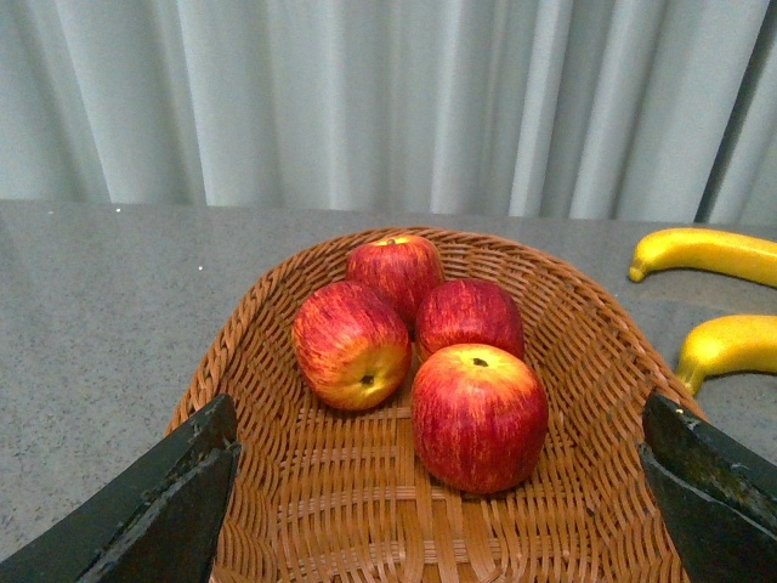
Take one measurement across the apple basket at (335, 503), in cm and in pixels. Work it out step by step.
Actual size ~ 23.9 cm
Edge pixels: (179, 405), (696, 405)
Size in the image = 696 - 179 = 517 px
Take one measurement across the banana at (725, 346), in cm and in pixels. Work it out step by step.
Actual size ~ 3.8 cm
Edge pixels: (718, 319), (733, 371)
Size in the image = sqrt((733 - 718)**2 + (371 - 319)**2) = 54 px
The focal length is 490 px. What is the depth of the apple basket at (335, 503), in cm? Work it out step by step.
Depth = focal length * actual size / size in the image = 490 * 23.9 / 517 = 22.7 cm
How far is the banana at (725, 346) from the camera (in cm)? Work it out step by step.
Depth = focal length * actual size / size in the image = 490 * 3.8 / 54 = 34.5 cm
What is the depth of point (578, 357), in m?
0.305
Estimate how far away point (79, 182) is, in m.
0.687
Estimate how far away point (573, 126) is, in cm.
60.2
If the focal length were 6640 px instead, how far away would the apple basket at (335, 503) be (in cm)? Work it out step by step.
Depth = focal length * actual size / size in the image = 6640 * 23.9 / 517 = 307.0 cm
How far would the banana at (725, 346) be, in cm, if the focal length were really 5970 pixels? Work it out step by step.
Depth = focal length * actual size / size in the image = 5970 * 3.8 / 54 = 420.1 cm
